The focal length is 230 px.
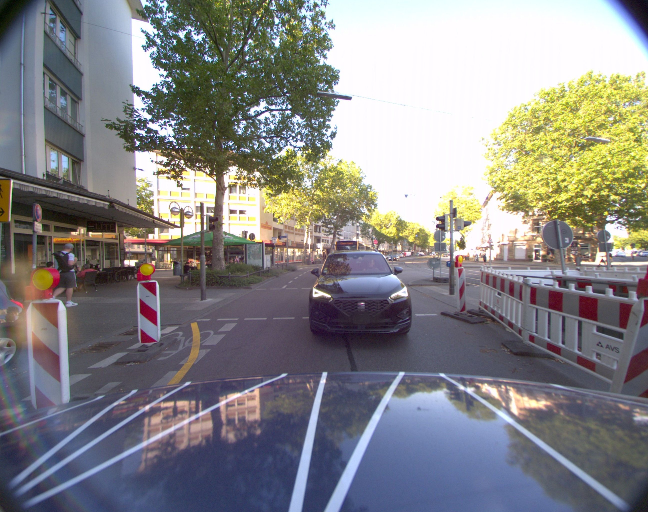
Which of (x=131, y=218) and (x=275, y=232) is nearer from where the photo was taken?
(x=131, y=218)

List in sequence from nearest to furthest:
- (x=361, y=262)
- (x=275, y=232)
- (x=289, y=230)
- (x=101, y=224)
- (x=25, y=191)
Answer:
(x=361, y=262), (x=25, y=191), (x=101, y=224), (x=275, y=232), (x=289, y=230)

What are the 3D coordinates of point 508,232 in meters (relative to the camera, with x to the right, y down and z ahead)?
(34.07, -4.80, 42.41)

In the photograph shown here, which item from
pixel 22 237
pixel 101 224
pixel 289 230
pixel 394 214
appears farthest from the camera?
pixel 394 214

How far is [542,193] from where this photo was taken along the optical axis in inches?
934

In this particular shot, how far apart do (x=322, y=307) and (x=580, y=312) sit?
127 inches

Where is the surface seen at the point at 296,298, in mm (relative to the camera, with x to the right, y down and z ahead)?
(-1071, 1520, 8599)

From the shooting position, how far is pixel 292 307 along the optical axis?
726 cm

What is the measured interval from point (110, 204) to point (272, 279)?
8.09m

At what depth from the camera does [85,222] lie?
12.1m

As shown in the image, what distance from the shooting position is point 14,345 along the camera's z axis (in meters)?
1.97

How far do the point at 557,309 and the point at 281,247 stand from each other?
128ft

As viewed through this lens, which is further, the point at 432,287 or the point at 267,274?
the point at 267,274

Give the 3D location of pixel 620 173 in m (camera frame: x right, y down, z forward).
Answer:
(28.46, -8.21, 21.92)

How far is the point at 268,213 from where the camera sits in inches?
1384

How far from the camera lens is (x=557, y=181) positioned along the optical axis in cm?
2475

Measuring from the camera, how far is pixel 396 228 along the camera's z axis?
77785 millimetres

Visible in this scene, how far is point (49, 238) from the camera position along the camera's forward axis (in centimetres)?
985

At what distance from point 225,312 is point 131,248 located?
2565cm

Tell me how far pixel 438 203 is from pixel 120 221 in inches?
2452

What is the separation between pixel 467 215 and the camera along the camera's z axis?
4940cm

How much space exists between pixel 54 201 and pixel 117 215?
4.38m

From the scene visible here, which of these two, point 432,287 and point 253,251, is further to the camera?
point 253,251
